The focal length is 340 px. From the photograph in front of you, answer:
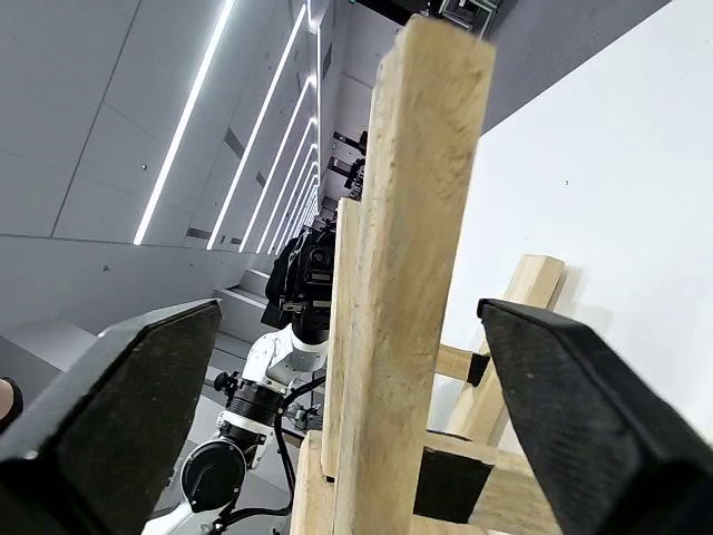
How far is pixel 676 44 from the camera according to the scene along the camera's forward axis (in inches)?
10.55

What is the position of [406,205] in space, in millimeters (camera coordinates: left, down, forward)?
(-11, -17, 70)

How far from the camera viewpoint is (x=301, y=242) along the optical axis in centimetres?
34.6

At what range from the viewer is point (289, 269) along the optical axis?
0.335 meters

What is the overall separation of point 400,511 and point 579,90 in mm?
477

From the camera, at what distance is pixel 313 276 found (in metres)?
0.336

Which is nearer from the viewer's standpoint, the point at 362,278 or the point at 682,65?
the point at 362,278

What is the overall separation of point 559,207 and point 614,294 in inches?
5.17

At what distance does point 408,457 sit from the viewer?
0.281 feet

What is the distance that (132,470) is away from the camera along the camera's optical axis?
0.062 m

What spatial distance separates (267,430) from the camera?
437 millimetres

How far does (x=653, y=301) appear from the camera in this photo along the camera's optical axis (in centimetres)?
21.2

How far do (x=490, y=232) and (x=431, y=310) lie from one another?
429mm

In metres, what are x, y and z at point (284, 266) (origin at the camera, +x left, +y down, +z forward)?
(0.071, -0.023, 0.352)

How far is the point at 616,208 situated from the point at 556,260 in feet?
0.187

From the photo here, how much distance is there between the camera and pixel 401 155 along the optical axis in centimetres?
6.8

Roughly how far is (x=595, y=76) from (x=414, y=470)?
46.3cm

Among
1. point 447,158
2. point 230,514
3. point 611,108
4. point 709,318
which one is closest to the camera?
point 447,158

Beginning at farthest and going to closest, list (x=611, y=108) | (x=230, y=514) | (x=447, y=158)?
(x=230, y=514) → (x=611, y=108) → (x=447, y=158)

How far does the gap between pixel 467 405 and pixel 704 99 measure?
28.8 centimetres

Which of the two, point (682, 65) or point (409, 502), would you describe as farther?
point (682, 65)

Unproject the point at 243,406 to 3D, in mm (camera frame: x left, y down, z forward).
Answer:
(137, 147, 424)

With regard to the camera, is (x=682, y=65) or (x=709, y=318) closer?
(x=709, y=318)
